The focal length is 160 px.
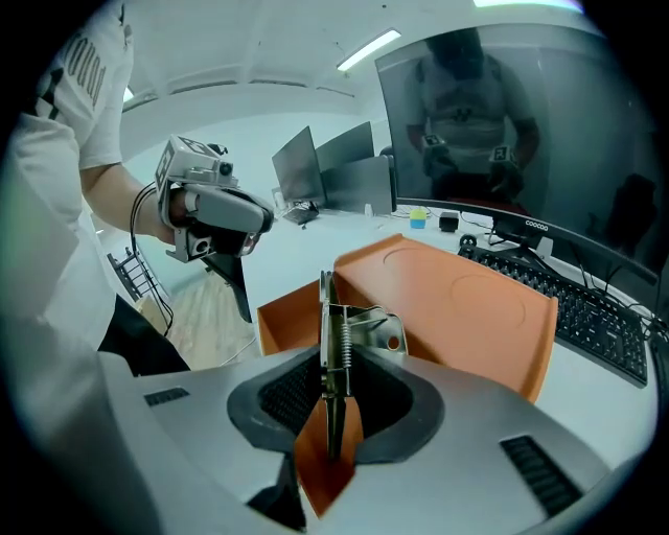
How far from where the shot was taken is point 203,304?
1.687m

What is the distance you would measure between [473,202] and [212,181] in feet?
1.457

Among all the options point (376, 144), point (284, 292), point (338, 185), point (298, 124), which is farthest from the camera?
point (376, 144)

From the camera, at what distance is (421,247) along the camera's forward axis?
0.222 meters

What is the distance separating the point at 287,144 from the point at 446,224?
0.932 meters

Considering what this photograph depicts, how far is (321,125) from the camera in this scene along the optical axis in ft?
9.027

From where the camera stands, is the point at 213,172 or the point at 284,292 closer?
the point at 213,172

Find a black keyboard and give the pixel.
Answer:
(575, 315)

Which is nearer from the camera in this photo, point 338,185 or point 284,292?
point 284,292

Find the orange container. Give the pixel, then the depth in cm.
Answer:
[460,315], 11.5 cm

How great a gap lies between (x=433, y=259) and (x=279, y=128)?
144.62 inches

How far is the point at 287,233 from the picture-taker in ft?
2.379

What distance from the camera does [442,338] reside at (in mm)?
104

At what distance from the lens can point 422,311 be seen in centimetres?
13.1

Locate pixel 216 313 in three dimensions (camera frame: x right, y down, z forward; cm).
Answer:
(-134.7, 52.4, 150.0)

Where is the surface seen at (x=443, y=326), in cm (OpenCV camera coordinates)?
(8.9, 4.9, 11.2)

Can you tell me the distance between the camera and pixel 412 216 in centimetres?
40.8

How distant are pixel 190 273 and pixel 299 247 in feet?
10.418

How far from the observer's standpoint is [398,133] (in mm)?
276
